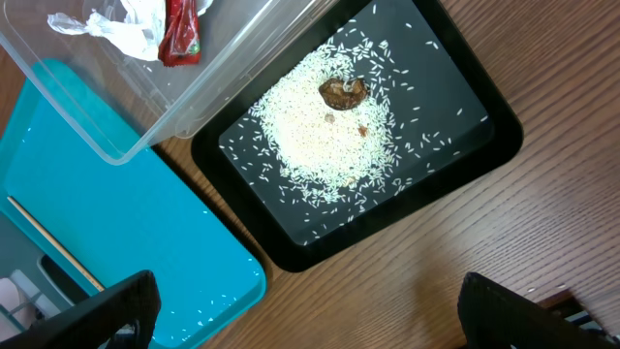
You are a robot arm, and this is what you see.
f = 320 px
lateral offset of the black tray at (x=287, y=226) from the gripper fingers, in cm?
left 2.6 centimeters

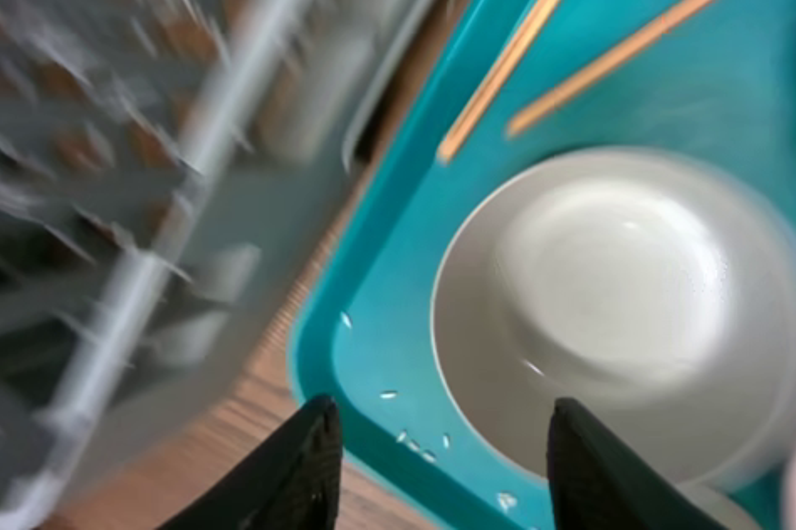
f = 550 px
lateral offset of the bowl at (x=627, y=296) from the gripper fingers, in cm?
right 7.2 centimeters

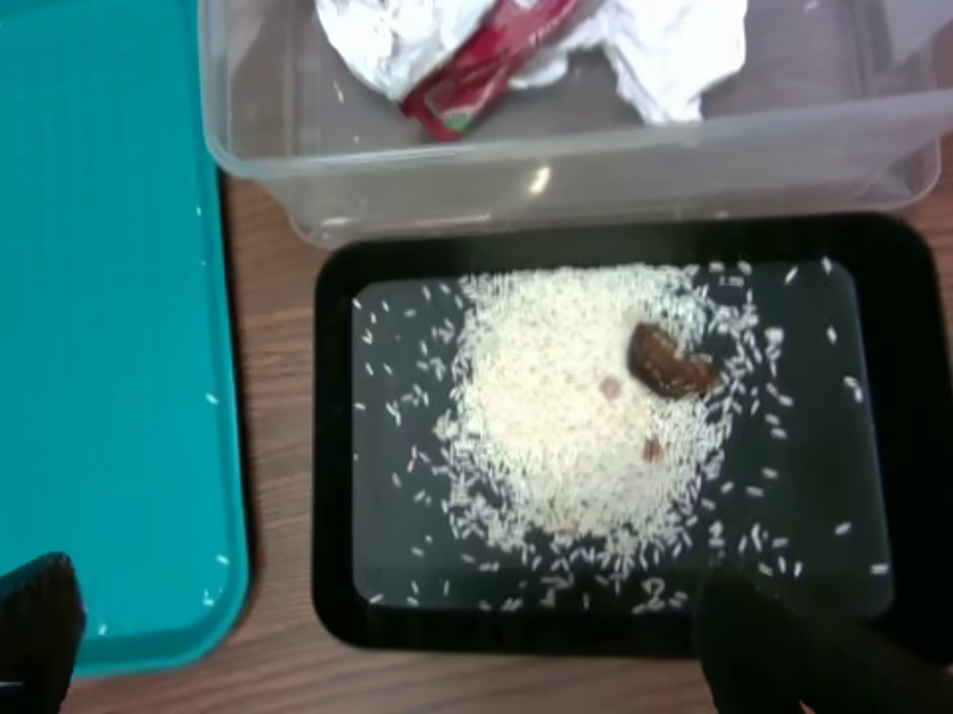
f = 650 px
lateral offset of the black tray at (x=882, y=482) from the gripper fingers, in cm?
right 22.7 centimeters

